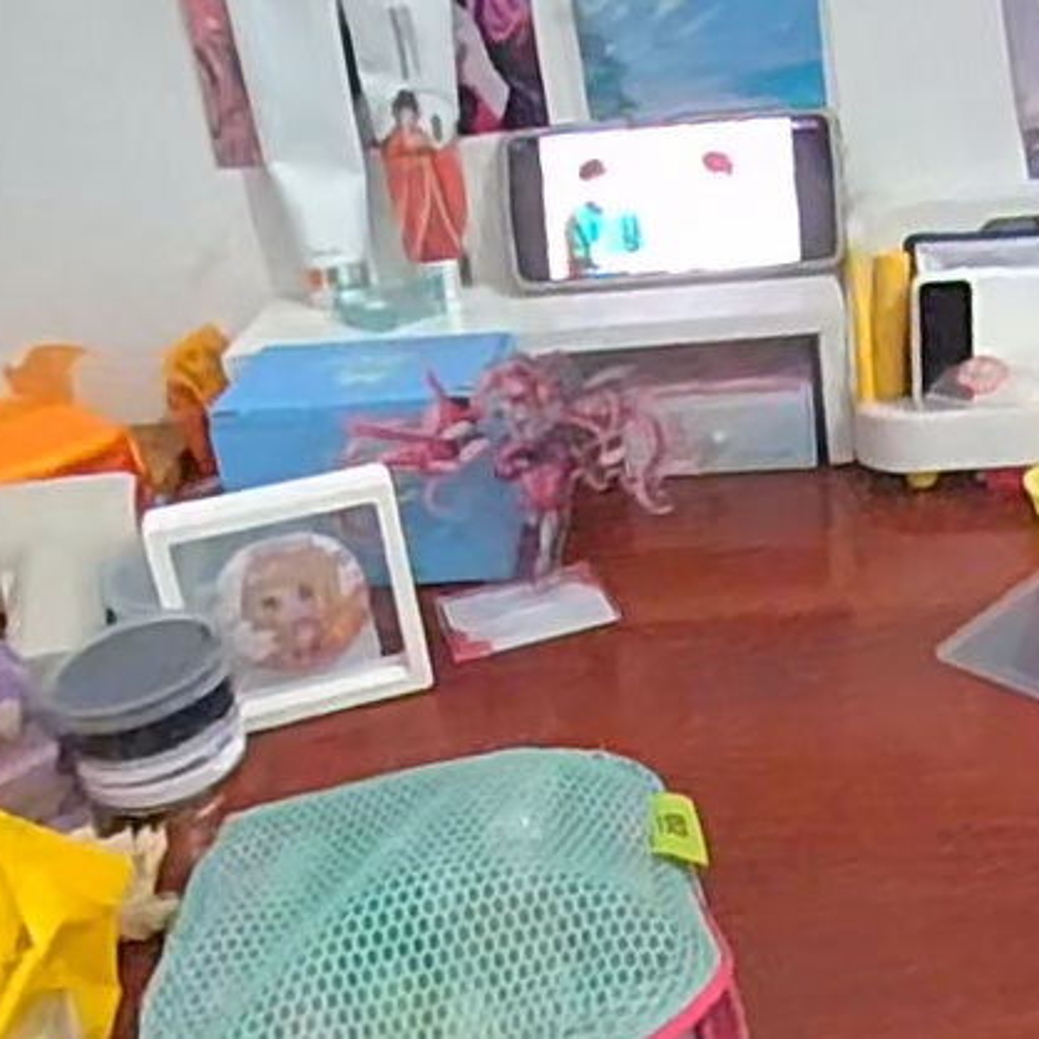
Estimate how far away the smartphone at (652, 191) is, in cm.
73.3
